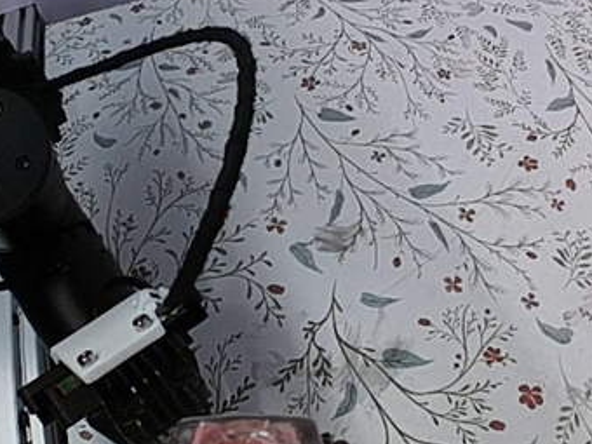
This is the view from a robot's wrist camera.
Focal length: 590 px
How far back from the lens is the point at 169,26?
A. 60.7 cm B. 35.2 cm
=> A
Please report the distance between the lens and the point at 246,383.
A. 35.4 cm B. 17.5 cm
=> A
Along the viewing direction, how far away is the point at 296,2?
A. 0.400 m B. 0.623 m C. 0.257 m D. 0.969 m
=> B
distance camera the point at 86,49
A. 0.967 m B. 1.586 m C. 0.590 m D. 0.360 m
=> C
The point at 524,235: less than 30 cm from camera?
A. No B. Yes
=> A
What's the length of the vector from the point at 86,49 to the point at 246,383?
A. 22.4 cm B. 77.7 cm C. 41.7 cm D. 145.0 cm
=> C
